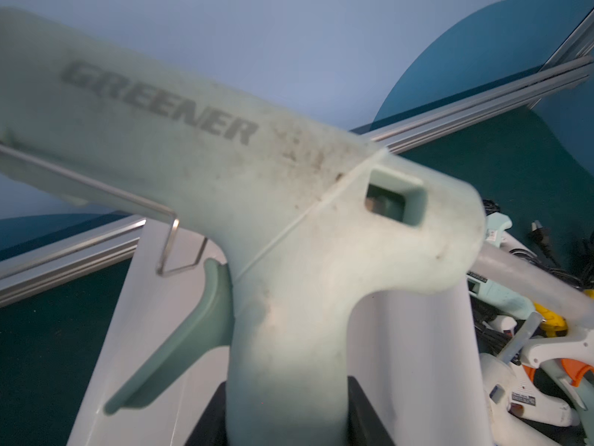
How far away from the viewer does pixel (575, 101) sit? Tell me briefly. Pixel (575, 101) appears at a camera distance of 0.493 m.
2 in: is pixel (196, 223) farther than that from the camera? Yep.
